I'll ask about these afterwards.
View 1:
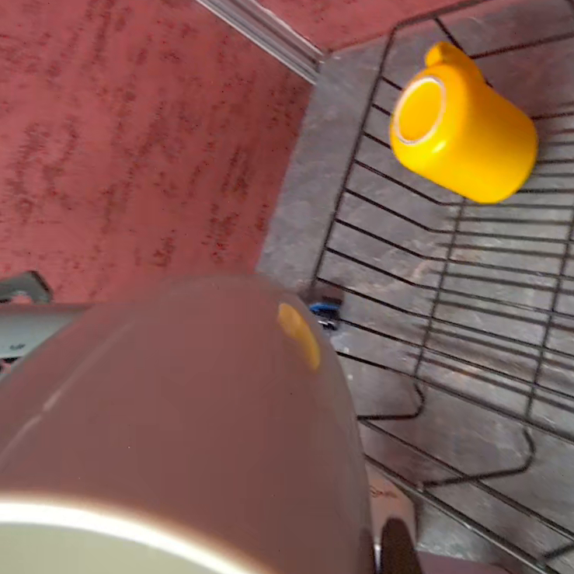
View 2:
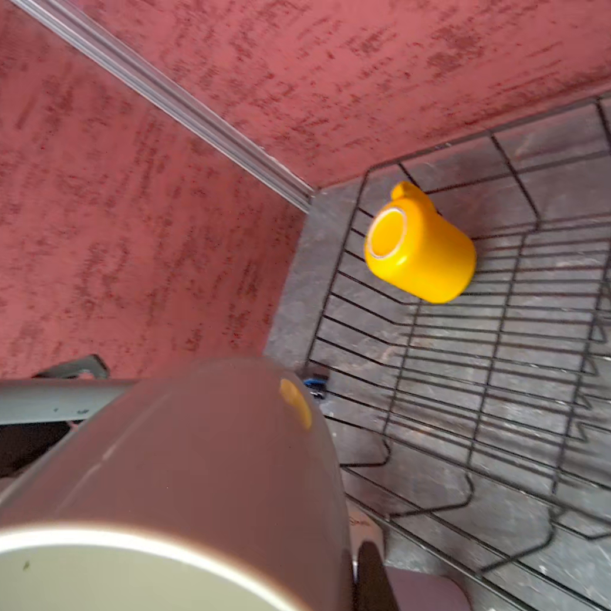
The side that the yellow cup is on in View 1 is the right.
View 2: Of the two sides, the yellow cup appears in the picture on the right.
